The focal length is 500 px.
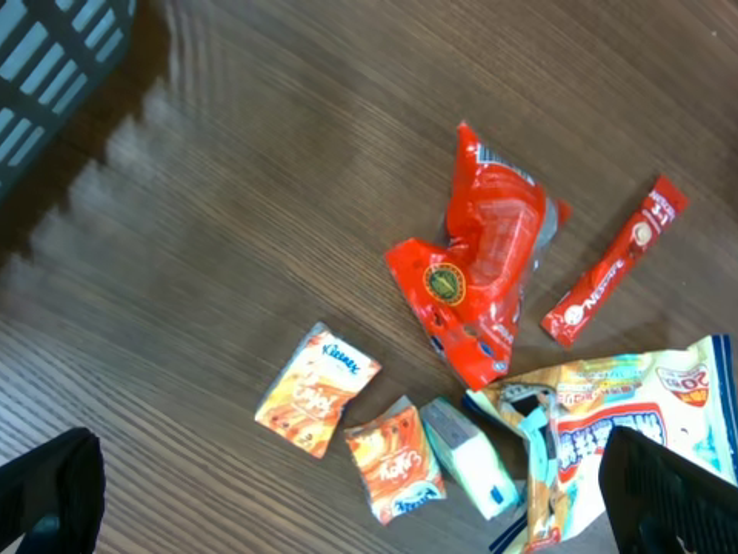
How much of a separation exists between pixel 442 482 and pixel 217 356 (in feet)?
0.62

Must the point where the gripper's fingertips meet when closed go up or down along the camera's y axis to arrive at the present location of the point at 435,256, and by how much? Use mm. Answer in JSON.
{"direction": "up", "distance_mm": 47}

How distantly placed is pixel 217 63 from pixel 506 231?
21.4 centimetres

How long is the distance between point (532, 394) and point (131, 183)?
298 millimetres

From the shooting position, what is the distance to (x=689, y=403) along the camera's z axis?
1.153ft

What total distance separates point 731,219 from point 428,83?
0.28 meters

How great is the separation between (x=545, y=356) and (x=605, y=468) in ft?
1.00

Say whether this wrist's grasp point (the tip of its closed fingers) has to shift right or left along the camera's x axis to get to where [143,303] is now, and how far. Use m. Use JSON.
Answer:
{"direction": "left", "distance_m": 0.142}

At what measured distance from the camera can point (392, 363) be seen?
0.36 metres

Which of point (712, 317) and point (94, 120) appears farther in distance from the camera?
point (712, 317)

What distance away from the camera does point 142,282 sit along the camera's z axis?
31.8 cm

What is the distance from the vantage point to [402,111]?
0.35m

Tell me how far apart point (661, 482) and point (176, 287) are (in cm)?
30.1

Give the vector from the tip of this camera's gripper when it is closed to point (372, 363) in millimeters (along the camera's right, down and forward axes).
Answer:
(6, 23, 230)

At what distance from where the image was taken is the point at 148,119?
1.030 ft

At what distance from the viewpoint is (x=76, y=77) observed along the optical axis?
0.854 feet

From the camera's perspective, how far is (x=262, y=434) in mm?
339

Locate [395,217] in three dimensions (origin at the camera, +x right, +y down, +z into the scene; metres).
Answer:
(0.019, -0.042, 0.353)

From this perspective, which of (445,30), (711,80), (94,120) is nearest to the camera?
(94,120)

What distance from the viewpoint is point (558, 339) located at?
0.38m

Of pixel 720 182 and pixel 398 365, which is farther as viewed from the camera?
pixel 720 182

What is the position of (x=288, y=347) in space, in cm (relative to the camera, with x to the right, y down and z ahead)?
(-5.5, 4.8, 34.0)

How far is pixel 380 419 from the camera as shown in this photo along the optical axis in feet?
1.11

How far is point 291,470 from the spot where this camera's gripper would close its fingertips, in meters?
0.27

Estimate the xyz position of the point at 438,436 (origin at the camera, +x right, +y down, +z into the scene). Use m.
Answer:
(0.044, 0.100, 0.314)

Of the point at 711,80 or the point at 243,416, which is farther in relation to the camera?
the point at 711,80

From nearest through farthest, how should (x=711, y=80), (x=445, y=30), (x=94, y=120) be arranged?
1. (x=94, y=120)
2. (x=445, y=30)
3. (x=711, y=80)
